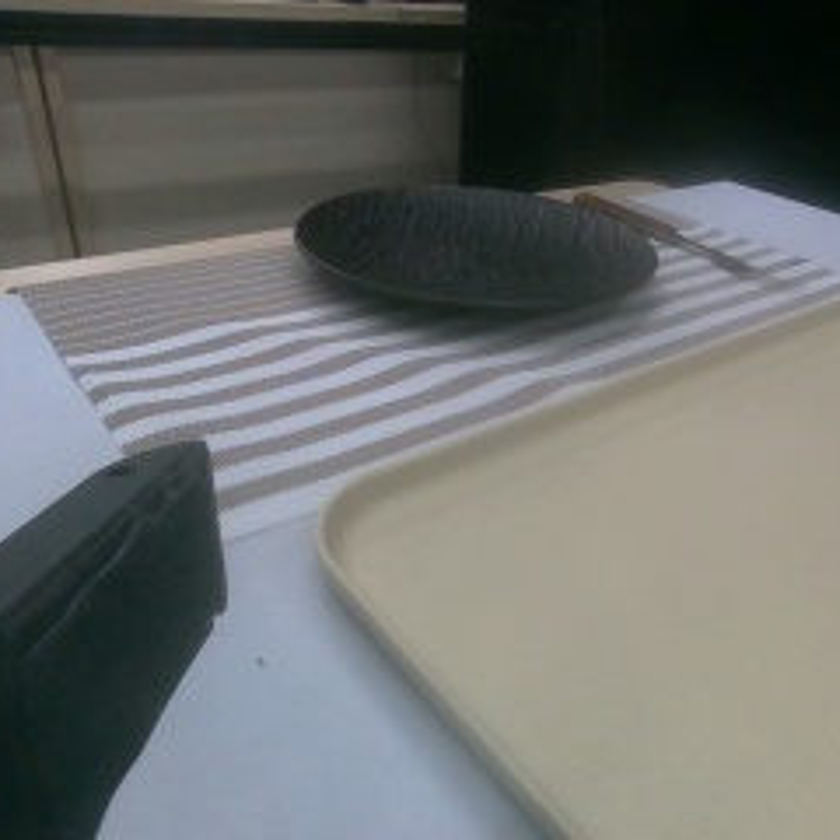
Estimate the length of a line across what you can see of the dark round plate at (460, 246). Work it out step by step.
Physical size ~ 20.4 cm
Edges: (295, 231), (654, 263)
Size in the image = sqrt((654 - 295)**2 + (263 - 231)**2) = 360 px
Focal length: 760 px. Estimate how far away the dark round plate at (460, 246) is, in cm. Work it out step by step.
Distance from the camera = focal length * physical size / size in the image = 760 * 20.4 / 360 = 43.1 cm
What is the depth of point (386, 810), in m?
0.166
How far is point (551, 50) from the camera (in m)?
1.612
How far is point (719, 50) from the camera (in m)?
1.262
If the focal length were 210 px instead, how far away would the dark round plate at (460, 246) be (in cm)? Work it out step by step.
Distance from the camera = focal length * physical size / size in the image = 210 * 20.4 / 360 = 11.9 cm
